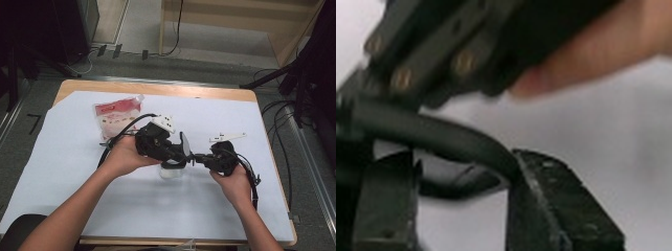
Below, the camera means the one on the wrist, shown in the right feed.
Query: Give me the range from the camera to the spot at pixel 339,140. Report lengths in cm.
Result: 11.4 cm.
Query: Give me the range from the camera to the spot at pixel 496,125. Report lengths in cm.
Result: 29.3 cm.
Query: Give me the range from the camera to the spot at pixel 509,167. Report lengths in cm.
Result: 10.6 cm.
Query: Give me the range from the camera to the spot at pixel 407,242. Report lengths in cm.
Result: 7.5 cm.
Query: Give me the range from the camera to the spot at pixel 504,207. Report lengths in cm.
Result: 26.5 cm.
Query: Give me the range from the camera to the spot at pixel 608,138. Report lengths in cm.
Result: 31.3 cm.
